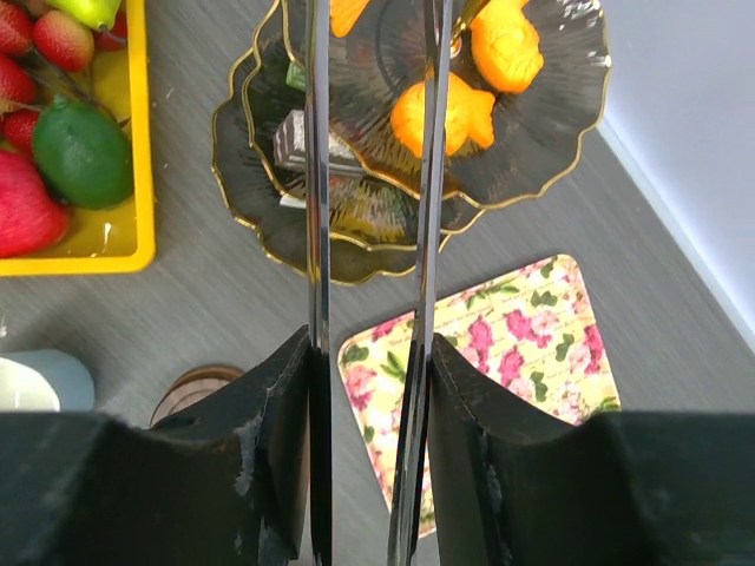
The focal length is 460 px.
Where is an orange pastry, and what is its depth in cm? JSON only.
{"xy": [507, 53], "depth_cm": 22.4}
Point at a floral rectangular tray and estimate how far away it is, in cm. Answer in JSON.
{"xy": [523, 327], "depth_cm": 50.9}
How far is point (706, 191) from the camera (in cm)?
55.2
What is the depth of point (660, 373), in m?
0.572
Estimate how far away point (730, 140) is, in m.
0.494
